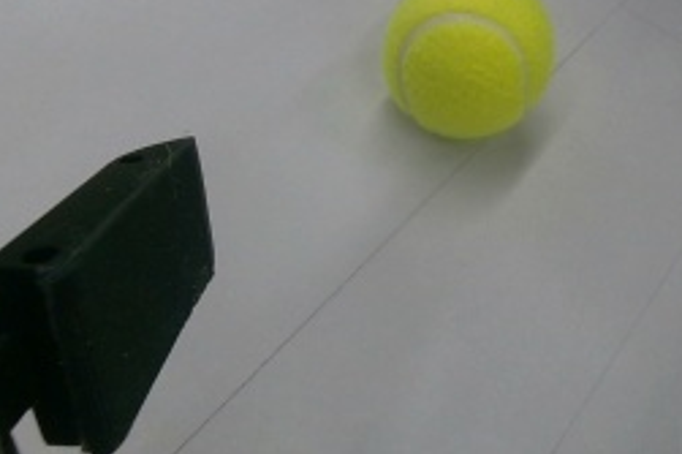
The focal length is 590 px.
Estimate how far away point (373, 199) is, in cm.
23.5
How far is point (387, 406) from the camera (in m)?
0.19
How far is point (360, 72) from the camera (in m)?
0.27
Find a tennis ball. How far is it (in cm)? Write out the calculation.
Pixel: (465, 58)
Edge pixels: (384, 53), (552, 53)
Apparent size = 552 − 384 = 168 px
True size ≈ 6.4 cm
Depth = focal length × true size / apparent size = 590 × 6.4 / 168 = 22.5 cm
